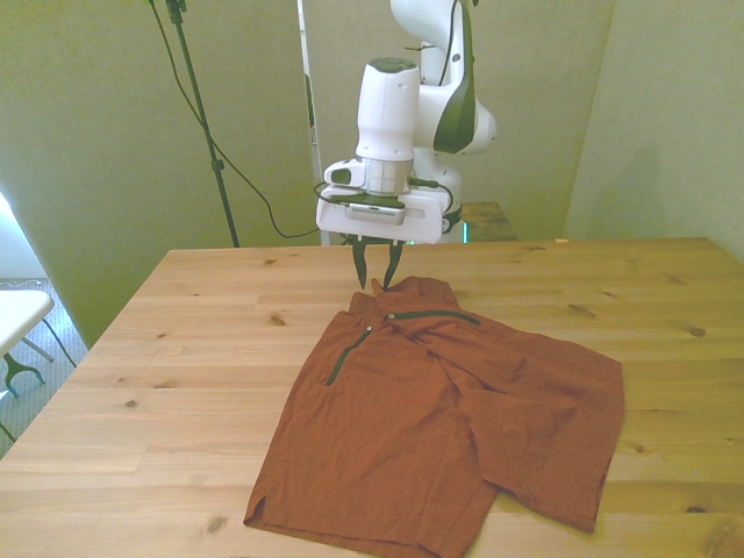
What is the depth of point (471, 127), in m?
0.699
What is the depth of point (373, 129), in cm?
63.6
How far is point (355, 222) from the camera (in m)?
0.725
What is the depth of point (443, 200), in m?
0.699
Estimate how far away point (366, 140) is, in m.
0.651
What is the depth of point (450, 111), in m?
0.683
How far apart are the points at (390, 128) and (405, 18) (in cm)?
27.7
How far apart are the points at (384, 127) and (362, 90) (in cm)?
6.1
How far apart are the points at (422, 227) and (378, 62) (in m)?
0.243
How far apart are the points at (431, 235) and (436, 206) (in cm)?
4.7
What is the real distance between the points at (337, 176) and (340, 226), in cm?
8.5
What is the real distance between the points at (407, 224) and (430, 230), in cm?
3.7
